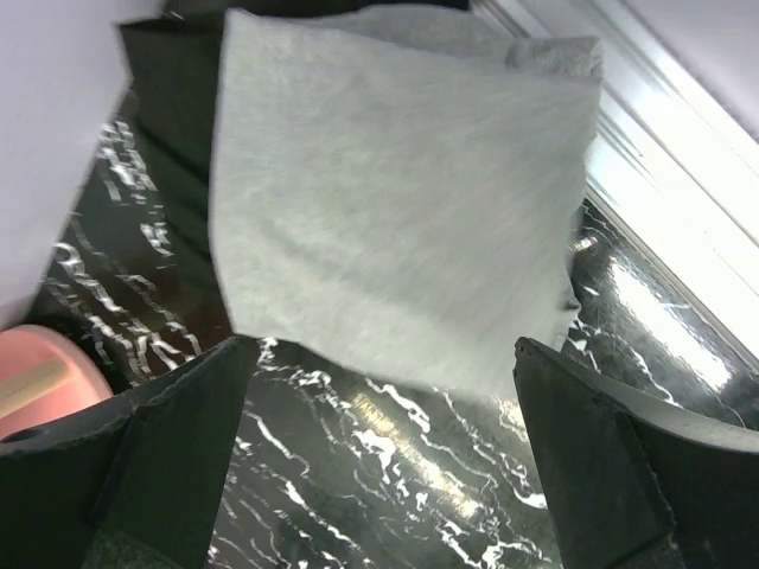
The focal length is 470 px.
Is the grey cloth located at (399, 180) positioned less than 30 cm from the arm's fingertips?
Yep

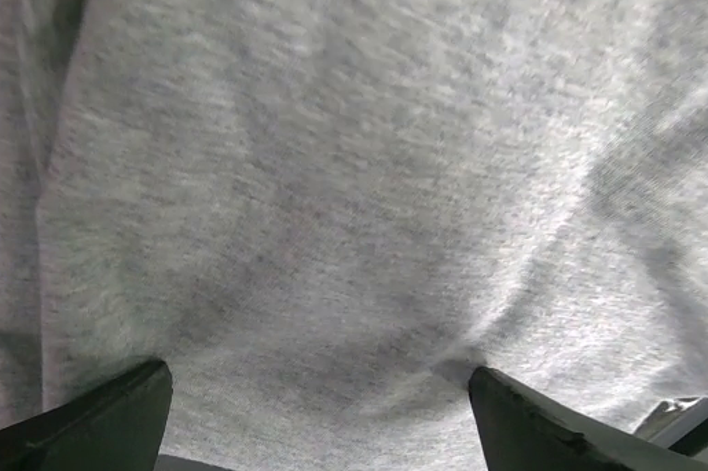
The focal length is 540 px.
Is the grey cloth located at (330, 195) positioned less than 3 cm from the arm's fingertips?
Nope

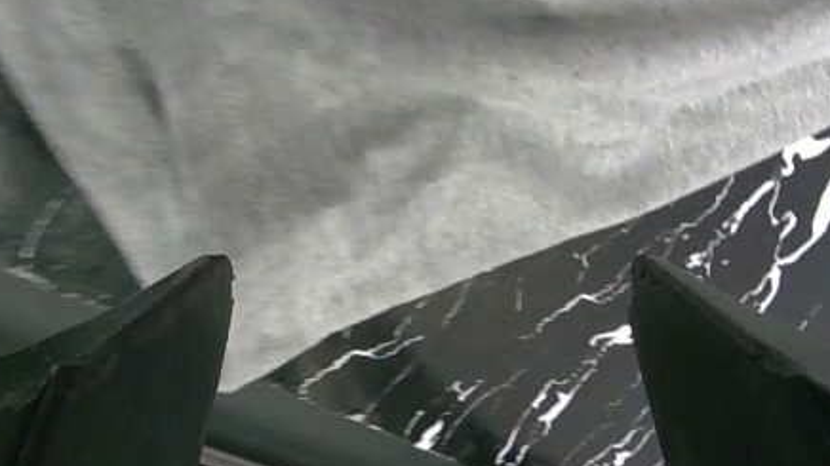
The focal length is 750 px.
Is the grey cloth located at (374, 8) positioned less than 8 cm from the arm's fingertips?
Yep

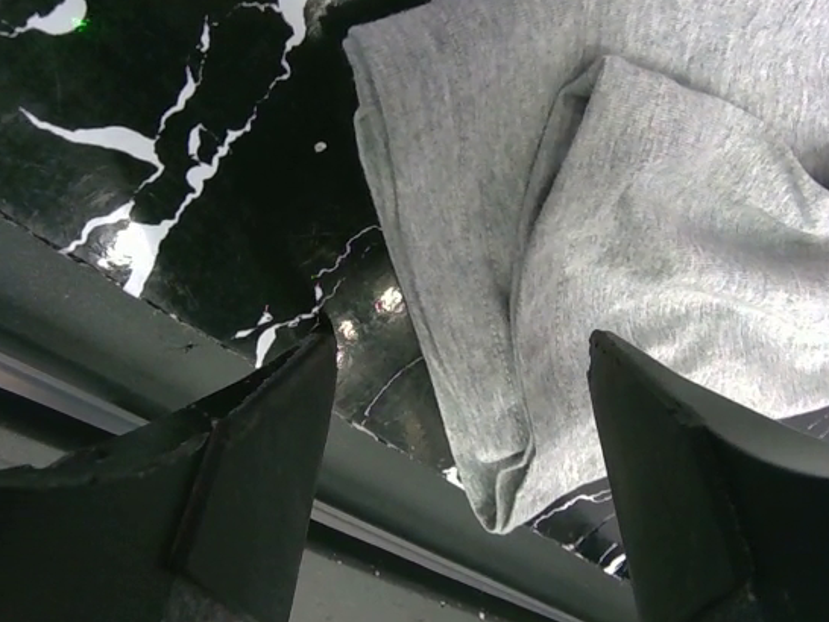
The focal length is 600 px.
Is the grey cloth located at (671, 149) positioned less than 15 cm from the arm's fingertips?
Yep

